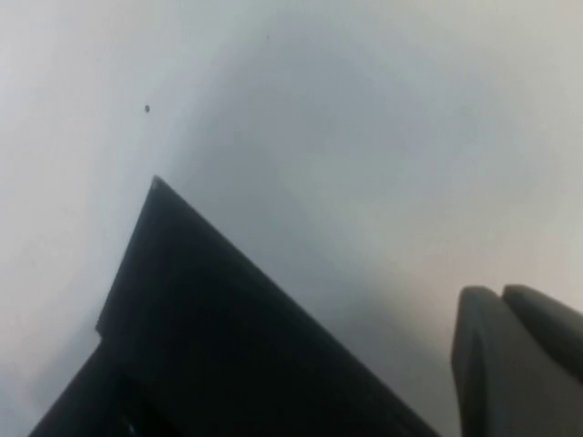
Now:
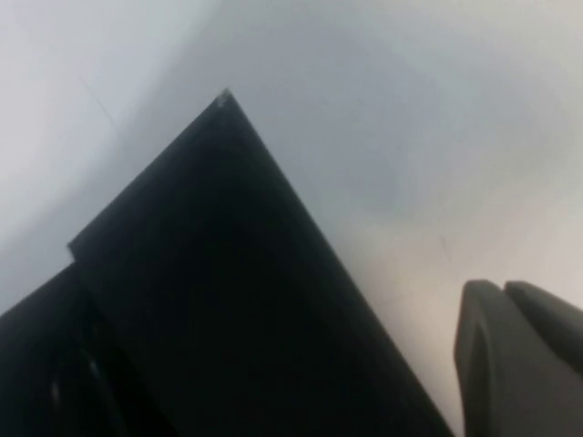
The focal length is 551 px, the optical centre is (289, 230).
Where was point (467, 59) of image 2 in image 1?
[457, 182]
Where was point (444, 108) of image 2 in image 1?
[439, 222]
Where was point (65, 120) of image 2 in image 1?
[126, 227]
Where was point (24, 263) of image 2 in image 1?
[84, 348]
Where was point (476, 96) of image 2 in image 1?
[466, 212]
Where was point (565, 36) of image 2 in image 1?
[537, 164]
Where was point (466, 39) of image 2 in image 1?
[455, 166]
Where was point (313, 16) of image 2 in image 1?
[330, 147]
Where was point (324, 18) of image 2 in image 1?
[339, 148]
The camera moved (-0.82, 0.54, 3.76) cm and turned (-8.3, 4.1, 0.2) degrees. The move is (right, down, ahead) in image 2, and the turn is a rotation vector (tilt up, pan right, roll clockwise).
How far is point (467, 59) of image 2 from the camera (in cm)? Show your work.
In image 1: (457, 182)
Lens distortion: small
Without the rotation = (457, 182) rotated by (8.3, -4.1, -0.2) degrees = (418, 101)
Parallax in x = 418 - 467 = -49 px
Pixels from centre = 418 - 289 = 129 px
Depth = (focal length * move right - pixels from centre * move ahead) / parallax = (551 * (-0.82) - 129 * 3.76) / (-49) = (-451.82 - 485.04) / (-49) = -936.86 / (-49) = 19.1 cm
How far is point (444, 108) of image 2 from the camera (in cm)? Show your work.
In image 1: (439, 222)
Lens distortion: small
Without the rotation = (439, 222) rotated by (8.3, -4.1, -0.2) degrees = (399, 142)
Parallax in x = 399 - 444 = -45 px
Pixels from centre = 399 - 289 = 110 px
Depth = (focal length * move right - pixels from centre * move ahead) / parallax = (551 * (-0.82) - 110 * 3.76) / (-45) = (-451.82 - 413.6) / (-45) = -865.42 / (-45) = 19.2 cm
